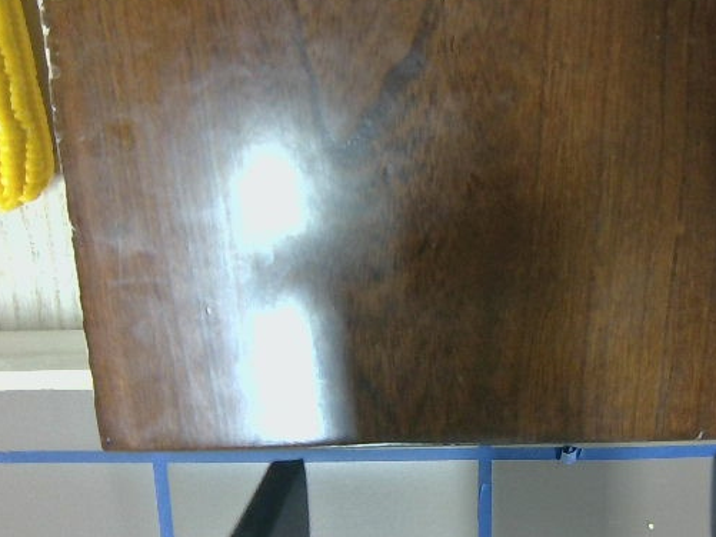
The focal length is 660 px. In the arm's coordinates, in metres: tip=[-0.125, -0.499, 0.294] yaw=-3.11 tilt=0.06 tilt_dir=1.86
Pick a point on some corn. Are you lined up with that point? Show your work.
Corn: pixel (22, 137)
Going straight down, the gripper lands at: (483, 346)
Error right in the picture ≈ -0.198 m
Error up in the picture ≈ 0.080 m
Picture right, in the arm's axes = (cos(yaw), sin(yaw)) = (cos(-3.11), sin(-3.11)) = (-1.000, -0.032)
Picture up, in the arm's axes = (-sin(yaw), cos(yaw)) = (0.032, -1.000)
Move = error right × picture right + error up × picture up = -0.198 × (-1.000, -0.032) + 0.080 × (0.032, -1.000) = (0.201, -0.074) m
Goal = tip + move = (-0.125, -0.499) + (0.201, -0.074) = (0.076, -0.573) m
Distance to move = √(0.201² + (-0.074)²) = 0.214 m
Lined up (within 0.02 m)? 0.214 ≥ 0.02, so no
